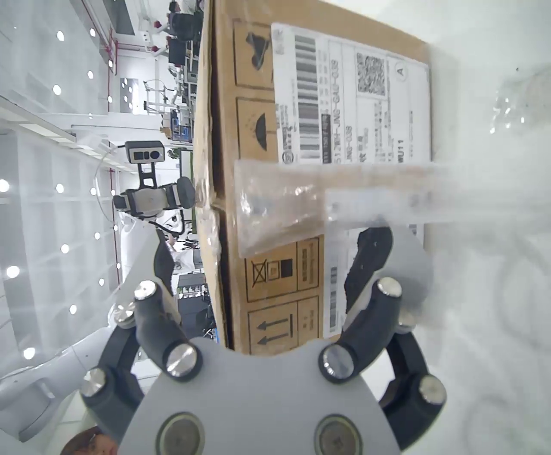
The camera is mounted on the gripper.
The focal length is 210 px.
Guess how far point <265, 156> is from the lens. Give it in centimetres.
Roughly 11 centimetres.
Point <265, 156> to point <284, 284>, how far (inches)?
I'd say 3 inches.
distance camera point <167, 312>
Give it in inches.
I'd estimate 3 inches.
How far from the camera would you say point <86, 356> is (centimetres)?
Estimated at 44 centimetres.
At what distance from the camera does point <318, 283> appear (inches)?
Somewhere near 5 inches.
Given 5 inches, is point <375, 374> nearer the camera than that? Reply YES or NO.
NO
